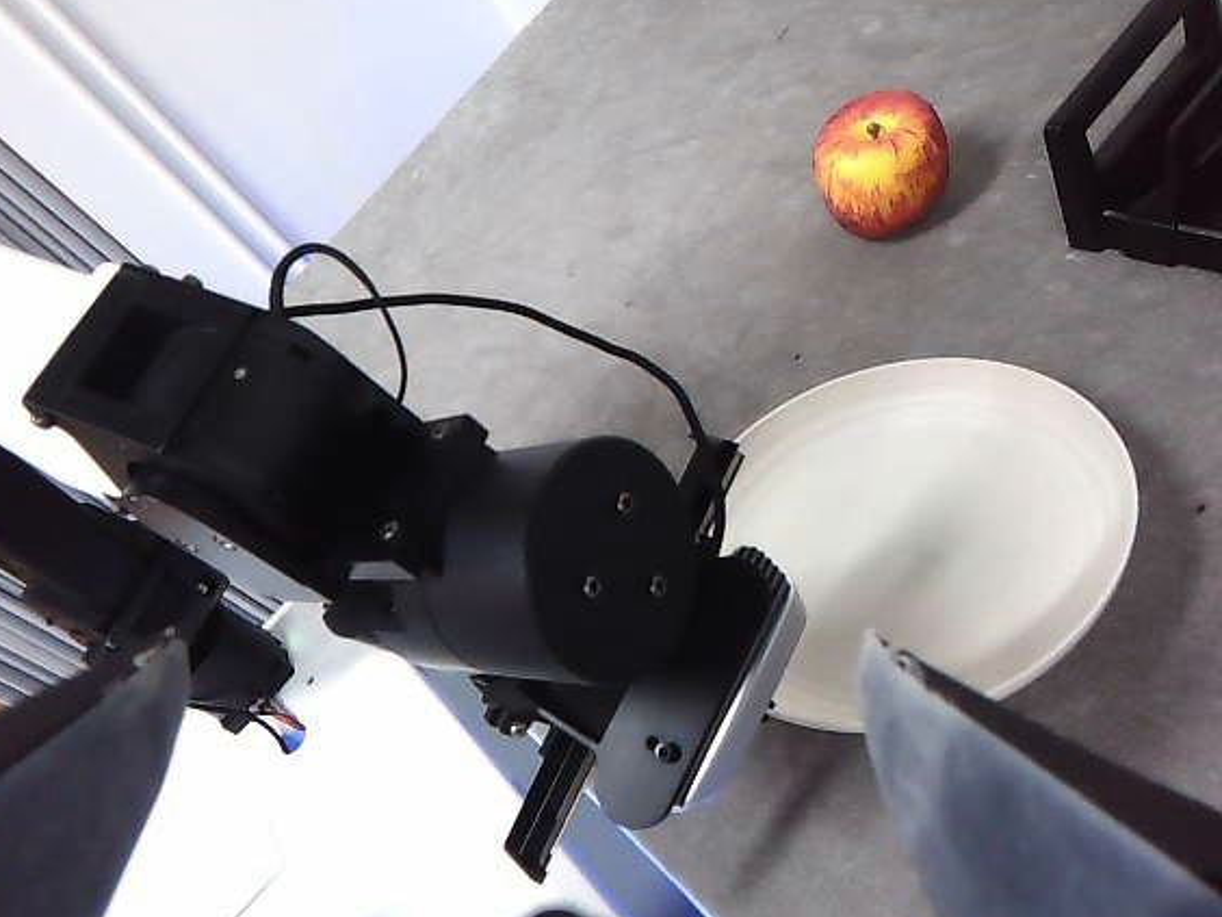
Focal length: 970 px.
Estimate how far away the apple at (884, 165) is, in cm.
54.1
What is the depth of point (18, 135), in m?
1.304
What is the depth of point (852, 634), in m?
0.440
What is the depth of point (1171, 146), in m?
0.421
